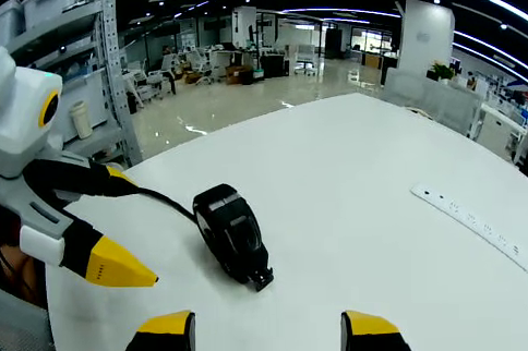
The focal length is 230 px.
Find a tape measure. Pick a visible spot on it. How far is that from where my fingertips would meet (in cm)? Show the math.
Where the fingertips would meet: at (279, 310), depth ≈ 12.5 cm
Tape measure: at (232, 234), depth ≈ 20.8 cm
Forward = object depth − fingertip depth = 20.8 − 12.5 = 8.3 cm
Right of the fingertips ≈ -4.0 cm
Down from the fingertips ≈ -3.5 cm
Distance = √(forward² + right² + down²) = √(8.3² + (-4.0)² + (-3.5)²) = 9.9 cm
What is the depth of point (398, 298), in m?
0.217
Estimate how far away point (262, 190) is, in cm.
36.4
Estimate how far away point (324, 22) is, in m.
4.870
